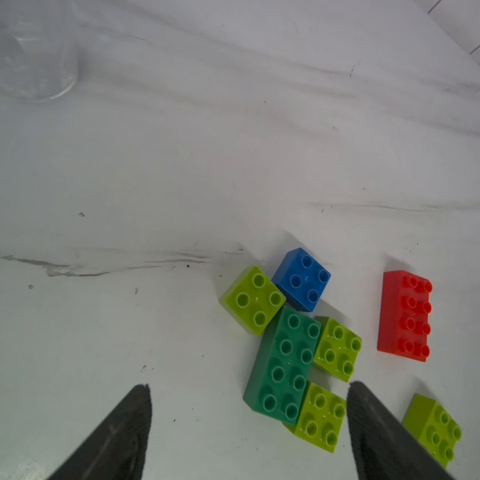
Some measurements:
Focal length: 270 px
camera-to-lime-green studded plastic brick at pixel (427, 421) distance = 20.5 cm.
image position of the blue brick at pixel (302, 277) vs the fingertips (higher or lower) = Higher.
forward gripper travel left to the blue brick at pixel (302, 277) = 9.5 cm.
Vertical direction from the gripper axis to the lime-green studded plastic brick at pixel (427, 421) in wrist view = Down.
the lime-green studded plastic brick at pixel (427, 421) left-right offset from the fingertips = 14.0 cm right.
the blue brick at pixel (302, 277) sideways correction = 4.2 cm right.
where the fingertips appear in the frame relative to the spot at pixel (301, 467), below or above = Above.
